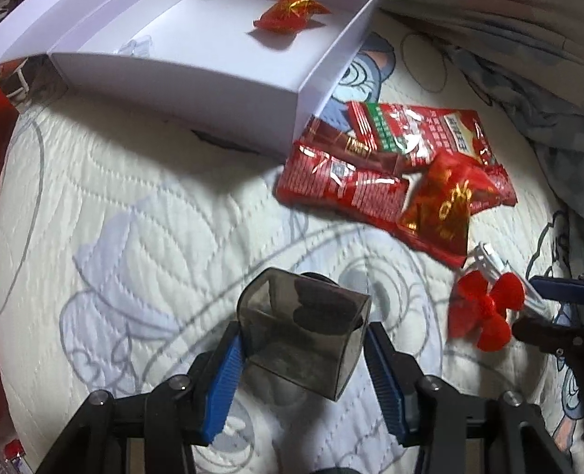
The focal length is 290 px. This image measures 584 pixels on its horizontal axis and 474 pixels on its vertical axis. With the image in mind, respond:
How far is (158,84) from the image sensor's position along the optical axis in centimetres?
14.3

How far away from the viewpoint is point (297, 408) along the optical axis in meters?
0.124

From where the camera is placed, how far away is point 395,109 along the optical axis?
0.185 m

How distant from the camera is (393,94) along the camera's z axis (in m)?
0.199

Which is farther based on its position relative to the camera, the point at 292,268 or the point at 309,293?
the point at 292,268

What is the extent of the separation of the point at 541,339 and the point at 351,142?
0.173m

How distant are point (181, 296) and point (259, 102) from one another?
0.344 feet

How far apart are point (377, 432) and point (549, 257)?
0.207 m

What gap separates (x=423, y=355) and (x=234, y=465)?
4.75 inches

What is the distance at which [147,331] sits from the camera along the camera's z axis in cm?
12.6

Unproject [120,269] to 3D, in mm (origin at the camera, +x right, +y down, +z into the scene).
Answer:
(-93, 16, 135)

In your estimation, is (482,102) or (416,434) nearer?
(416,434)

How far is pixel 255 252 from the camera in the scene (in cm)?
15.2

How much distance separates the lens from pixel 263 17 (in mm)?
197

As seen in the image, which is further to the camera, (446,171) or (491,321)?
(446,171)

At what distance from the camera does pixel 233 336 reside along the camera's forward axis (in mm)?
103

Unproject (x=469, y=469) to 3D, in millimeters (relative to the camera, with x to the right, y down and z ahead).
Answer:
(119, 158, 117)
